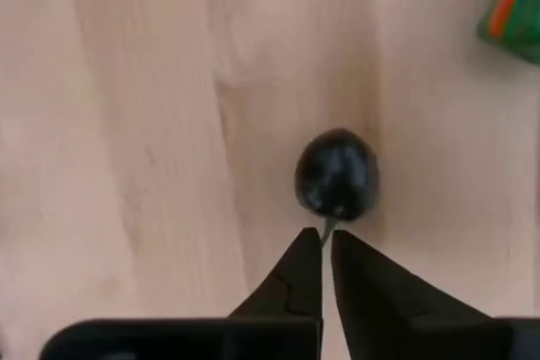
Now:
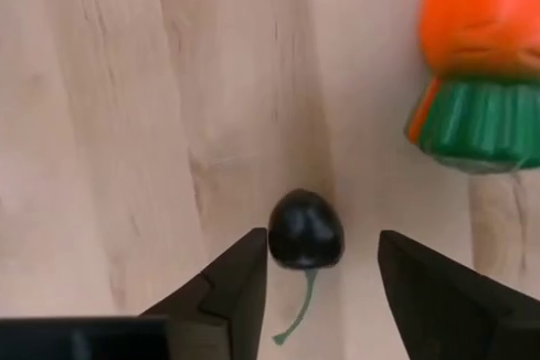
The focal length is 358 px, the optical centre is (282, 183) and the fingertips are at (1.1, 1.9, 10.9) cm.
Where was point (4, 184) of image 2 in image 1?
[5, 114]
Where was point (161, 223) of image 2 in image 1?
[182, 155]
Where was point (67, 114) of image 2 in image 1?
[75, 27]
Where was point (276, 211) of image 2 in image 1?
[309, 150]
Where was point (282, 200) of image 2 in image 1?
[316, 140]
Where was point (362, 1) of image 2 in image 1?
out of view
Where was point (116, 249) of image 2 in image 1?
[131, 189]
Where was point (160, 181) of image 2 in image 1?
[181, 106]
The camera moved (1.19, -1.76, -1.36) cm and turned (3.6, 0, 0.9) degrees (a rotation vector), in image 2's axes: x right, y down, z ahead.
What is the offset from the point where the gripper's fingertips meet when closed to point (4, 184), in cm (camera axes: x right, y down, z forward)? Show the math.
Match in image 1: (5, 114)
Lens distortion: small
Corrected for the turn = (5, 114) rotated by (-3.6, 0, -0.9) degrees = (7, 141)
Disparity in y = 141 − 184 = -43 px
Pixels from centre = 141 − 183 = -42 px
Depth = (focal length × move down − pixels from centre × move ahead) ÷ disparity = (358 × (-1.76) − (-42) × (-1.36)) ÷ (-43) = (-630.08 − 57.12) ÷ (-43) = -687.2 ÷ (-43) = 16.0 cm
Right of the camera ≈ -12.6 cm
Down from the camera ≈ 0.1 cm
Offset = (right, down, depth) − fingertips = (-12.6, 0.1, 16.0) − (1.1, 1.9, 10.9) = (-13.7, -1.8, 5.1) cm
Would closing now pinch that exact spot? no
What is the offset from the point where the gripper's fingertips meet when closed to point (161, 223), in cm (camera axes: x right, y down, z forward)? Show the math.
Match in image 1: (182, 155)
Lens distortion: small
Corrected for the turn = (182, 155) rotated by (-3.6, 0, -0.9) degrees = (182, 179)
Disparity in y = 179 − 223 = -44 px
Pixels from centre = 179 − 183 = -4 px
Depth = (focal length × move down − pixels from centre × move ahead) ÷ disparity = (358 × (-1.76) − (-4) × (-1.36)) ÷ (-44) = (-630.08 − 5.44) ÷ (-44) = -635.52 ÷ (-44) = 14.4 cm
Right of the camera = (x − centre x) × depth ÷ focal length = (161 − 282) × 14.4 ÷ 358 = -4.9 cm
Down from the camera = (y − centre y) × depth ÷ focal length = (223 − 183) × 14.4 ÷ 358 = 1.6 cm
Offset = (right, down, depth) − fingertips = (-4.9, 1.6, 14.4) − (1.1, 1.9, 10.9) = (-6.0, -0.3, 3.5) cm
Would closing now pinch that exact spot? no
